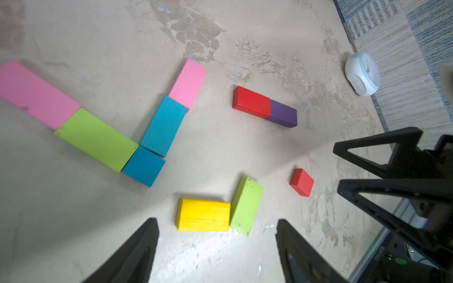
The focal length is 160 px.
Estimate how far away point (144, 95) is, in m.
0.182
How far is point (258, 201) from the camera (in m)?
0.204
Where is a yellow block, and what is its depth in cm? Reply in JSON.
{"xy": [203, 214], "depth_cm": 17.2}
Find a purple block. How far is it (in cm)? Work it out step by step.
Location: (282, 114)
Endpoints: (279, 124), (286, 105)
Apparent span = √((286 - 279)² + (124 - 105)²) = 20 px
True span ≈ 3.3 cm
Distance from the camera = focal length × true span / apparent span = 160 × 3.3 / 20 = 26.4 cm
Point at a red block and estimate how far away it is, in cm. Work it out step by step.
Location: (251, 101)
Endpoints: (233, 96), (270, 109)
Apparent span = √((270 - 233)² + (109 - 96)²) = 39 px
True span ≈ 6.2 cm
Distance from the camera = focal length × true span / apparent span = 160 × 6.2 / 39 = 25.4 cm
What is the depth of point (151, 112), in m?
0.181
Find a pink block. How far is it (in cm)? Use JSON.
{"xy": [34, 94], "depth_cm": 13.1}
